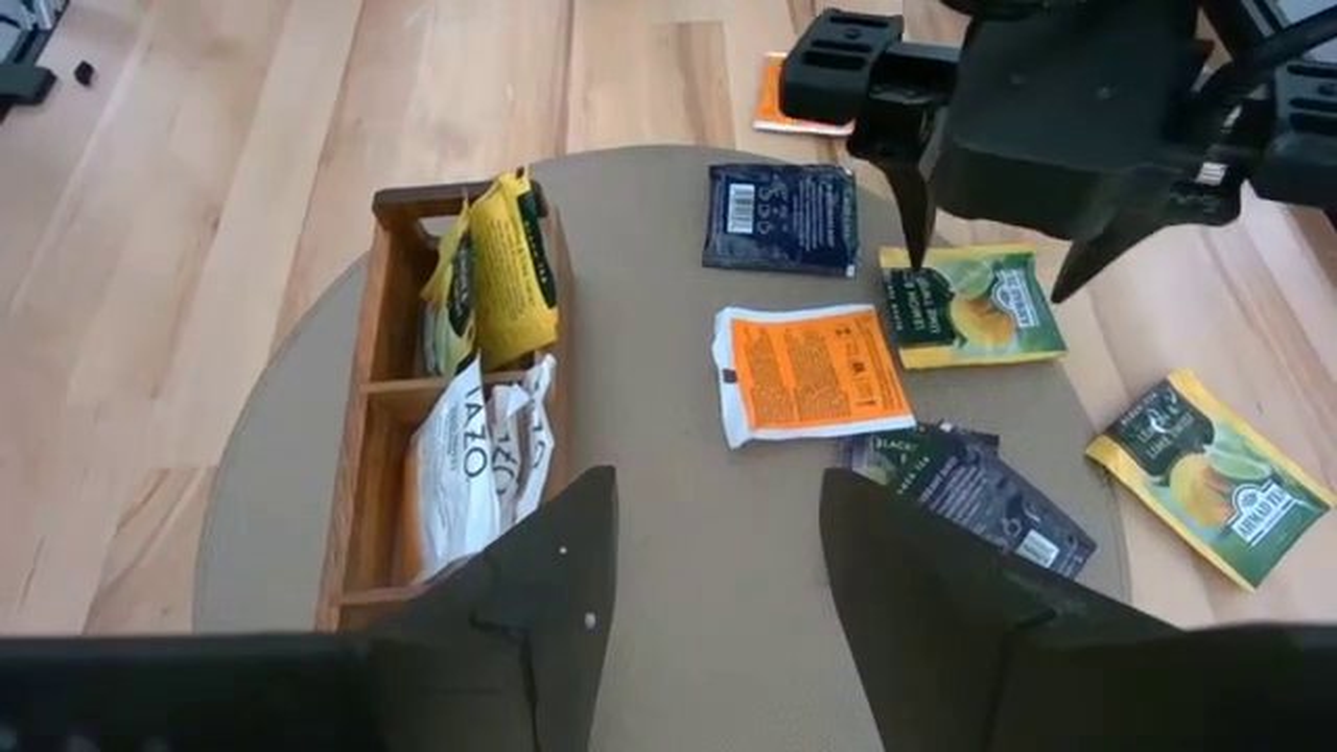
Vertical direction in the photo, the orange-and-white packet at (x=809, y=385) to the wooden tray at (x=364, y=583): down.
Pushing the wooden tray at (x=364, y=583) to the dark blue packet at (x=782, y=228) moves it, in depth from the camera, farther
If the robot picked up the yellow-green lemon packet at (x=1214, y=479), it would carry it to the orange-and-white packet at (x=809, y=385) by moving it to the left in the frame.
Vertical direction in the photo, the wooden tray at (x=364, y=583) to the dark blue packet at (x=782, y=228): up.
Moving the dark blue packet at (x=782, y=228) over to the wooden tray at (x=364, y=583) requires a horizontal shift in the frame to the left.
